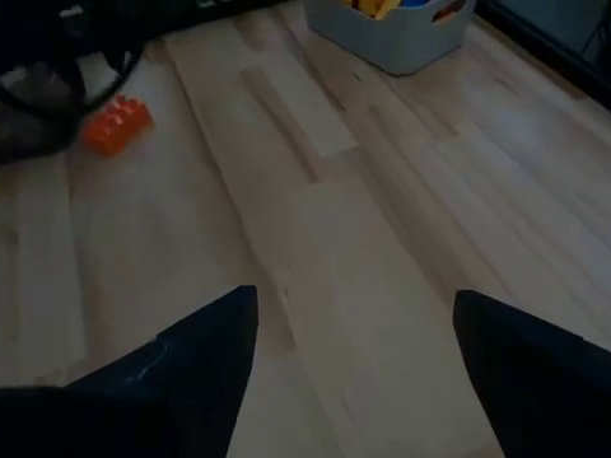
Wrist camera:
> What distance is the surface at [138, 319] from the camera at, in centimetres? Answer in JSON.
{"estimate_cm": 31.4}
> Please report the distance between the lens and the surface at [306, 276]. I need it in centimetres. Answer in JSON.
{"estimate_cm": 32.5}
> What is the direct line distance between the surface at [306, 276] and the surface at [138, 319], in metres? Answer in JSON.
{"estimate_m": 0.131}
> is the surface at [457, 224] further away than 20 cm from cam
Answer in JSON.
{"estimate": true}
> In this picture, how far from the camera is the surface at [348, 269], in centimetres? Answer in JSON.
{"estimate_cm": 32.5}
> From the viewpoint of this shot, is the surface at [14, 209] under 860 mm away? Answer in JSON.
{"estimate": true}
